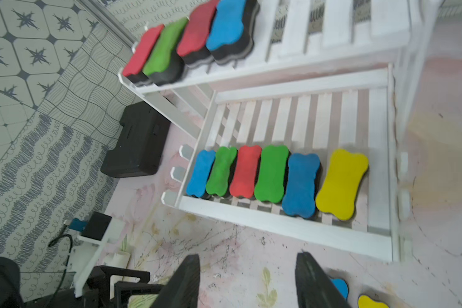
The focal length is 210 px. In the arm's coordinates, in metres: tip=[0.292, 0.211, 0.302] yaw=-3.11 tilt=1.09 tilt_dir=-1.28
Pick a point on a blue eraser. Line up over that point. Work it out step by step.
Blue eraser: at (300, 185)
Going straight down, the gripper lands at: (331, 282)
Gap right in the image ≈ 0.003 m
Gap up in the image ≈ 0.086 m
Image right, in the arm's axes = (cos(yaw), sin(yaw)) = (cos(-3.11), sin(-3.11)) = (-1.000, -0.032)
Image up, in the arm's axes = (-sin(yaw), cos(yaw)) = (0.032, -1.000)
Move = gap right × image right + gap up × image up = 0.003 × (-1.000, -0.032) + 0.086 × (0.032, -1.000) = (0.000, -0.086) m
Goal = tip + move = (0.292, 0.211) + (0.000, -0.086) = (0.292, 0.125) m
Length of the move = √(0.000² + (-0.086)²) = 0.086 m
Already lined up (within 0.02 m)? 0.086 ≥ 0.02, so no
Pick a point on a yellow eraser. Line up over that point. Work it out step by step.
Yellow eraser: at (341, 184)
Going straight down, the gripper lands at: (331, 282)
Gap right in the image ≈ 0.046 m
Gap up in the image ≈ 0.080 m
Image right, in the arm's axes = (cos(yaw), sin(yaw)) = (cos(-3.11), sin(-3.11)) = (-1.000, -0.032)
Image up, in the arm's axes = (-sin(yaw), cos(yaw)) = (0.032, -1.000)
Move = gap right × image right + gap up × image up = 0.046 × (-1.000, -0.032) + 0.080 × (0.032, -1.000) = (-0.043, -0.081) m
Goal = tip + move = (0.292, 0.211) + (-0.043, -0.081) = (0.249, 0.130) m
Length of the move = √((-0.043)² + (-0.081)²) = 0.092 m
Already lined up (within 0.02 m)? 0.092 ≥ 0.02, so no
